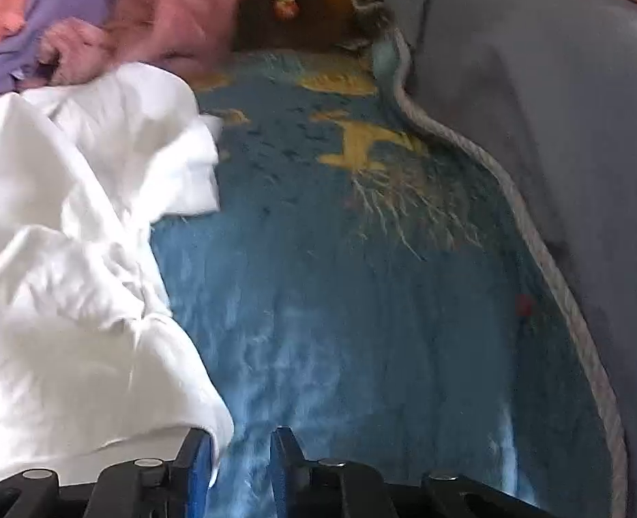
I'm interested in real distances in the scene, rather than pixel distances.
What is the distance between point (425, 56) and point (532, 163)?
215mm

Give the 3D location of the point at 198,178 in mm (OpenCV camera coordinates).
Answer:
(-79, -55, 331)

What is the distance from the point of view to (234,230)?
12.62 inches

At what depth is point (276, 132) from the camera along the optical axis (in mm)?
416

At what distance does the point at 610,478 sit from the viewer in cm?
20.9

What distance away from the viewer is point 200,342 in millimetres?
257

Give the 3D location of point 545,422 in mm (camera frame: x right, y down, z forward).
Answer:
(118, 78, 231)

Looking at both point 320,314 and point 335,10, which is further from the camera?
point 335,10

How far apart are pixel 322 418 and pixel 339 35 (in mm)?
508

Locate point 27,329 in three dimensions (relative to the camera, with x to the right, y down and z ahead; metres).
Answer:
(-0.147, 0.033, 0.225)

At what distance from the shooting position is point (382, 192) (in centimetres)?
35.4

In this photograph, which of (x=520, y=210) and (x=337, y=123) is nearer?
(x=520, y=210)

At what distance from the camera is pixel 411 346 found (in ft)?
0.838

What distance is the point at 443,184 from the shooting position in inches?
14.62

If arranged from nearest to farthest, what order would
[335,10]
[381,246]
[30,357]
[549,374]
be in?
[30,357], [549,374], [381,246], [335,10]

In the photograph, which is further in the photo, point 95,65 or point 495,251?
point 95,65

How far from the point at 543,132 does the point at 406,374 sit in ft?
0.546

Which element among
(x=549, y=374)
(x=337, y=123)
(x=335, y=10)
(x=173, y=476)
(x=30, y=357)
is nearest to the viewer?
(x=173, y=476)

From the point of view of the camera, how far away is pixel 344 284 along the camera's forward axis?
11.29 inches

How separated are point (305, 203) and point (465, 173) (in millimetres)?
135

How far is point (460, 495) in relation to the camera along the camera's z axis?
7.9 cm

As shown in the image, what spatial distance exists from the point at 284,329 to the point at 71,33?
1.322ft

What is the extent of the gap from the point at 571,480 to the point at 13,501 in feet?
0.770
